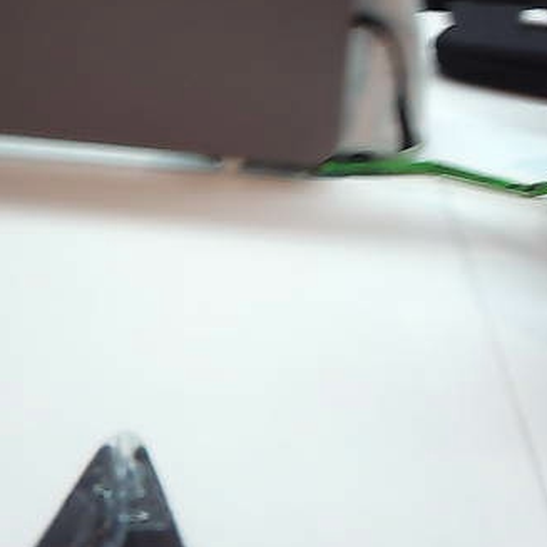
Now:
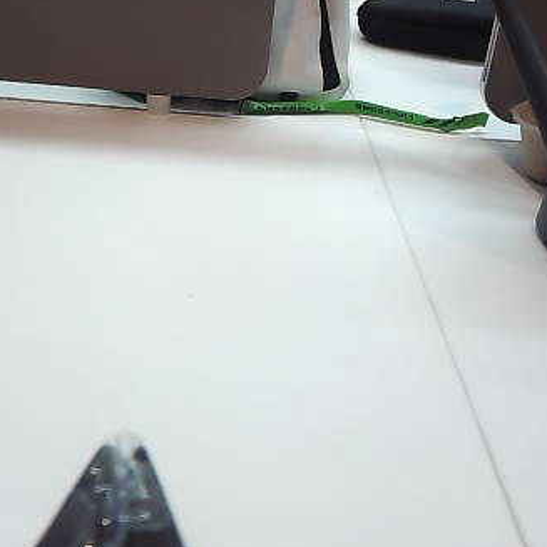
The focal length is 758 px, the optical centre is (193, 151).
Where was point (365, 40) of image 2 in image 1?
[441, 74]
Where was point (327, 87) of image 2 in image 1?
[402, 148]
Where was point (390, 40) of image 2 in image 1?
[467, 73]
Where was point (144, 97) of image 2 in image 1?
[212, 160]
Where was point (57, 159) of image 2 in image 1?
[132, 240]
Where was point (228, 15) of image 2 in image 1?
[303, 83]
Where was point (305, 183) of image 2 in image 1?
[385, 268]
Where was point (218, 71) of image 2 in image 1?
[291, 137]
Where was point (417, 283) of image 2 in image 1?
[509, 403]
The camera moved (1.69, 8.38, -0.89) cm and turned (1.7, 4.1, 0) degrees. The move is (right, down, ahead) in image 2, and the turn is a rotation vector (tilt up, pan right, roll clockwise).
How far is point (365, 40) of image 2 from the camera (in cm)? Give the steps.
Same point in image 1: (441, 74)
Lens distortion: small
With the camera's turn undone = (441, 74) rotated by (-1.7, -4.1, 0) degrees = (382, 98)
Disparity in y = 98 - 40 = 58 px
Pixels from centre = 98 - 151 = -53 px
Depth = (focal length * move down - pixels from centre * move ahead) / disparity = (758 * 8.38 - (-53) * (-0.89)) / 58 = (6352.04 - 47.17) / 58 = 6304.87 / 58 = 108.7 cm
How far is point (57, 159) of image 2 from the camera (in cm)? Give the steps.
Same point in image 1: (132, 240)
Lens distortion: small
With the camera's turn undone = (132, 240) rotated by (-1.7, -4.1, 0) degrees = (77, 264)
Disparity in y = 264 - 159 = 105 px
Pixels from centre = 264 - 151 = 113 px
Depth = (focal length * move down - pixels from centre * move ahead) / disparity = (758 * 8.38 - 113 * (-0.89)) / 105 = (6352.04 - (-100.57)) / 105 = 6452.61 / 105 = 61.5 cm
